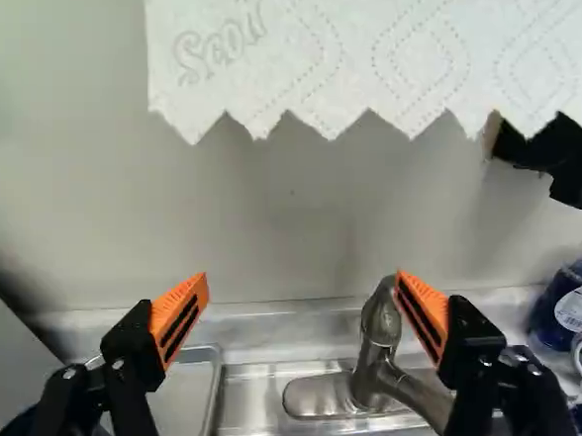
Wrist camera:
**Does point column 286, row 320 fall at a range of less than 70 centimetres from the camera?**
Yes.

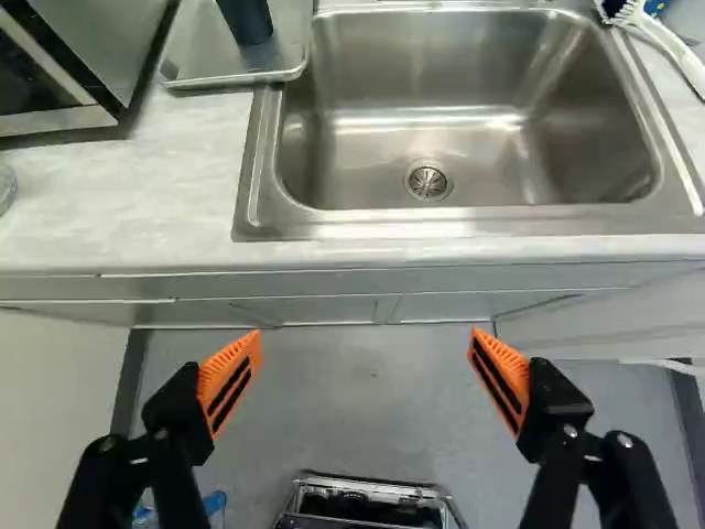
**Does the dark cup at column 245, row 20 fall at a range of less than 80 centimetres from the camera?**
Yes.

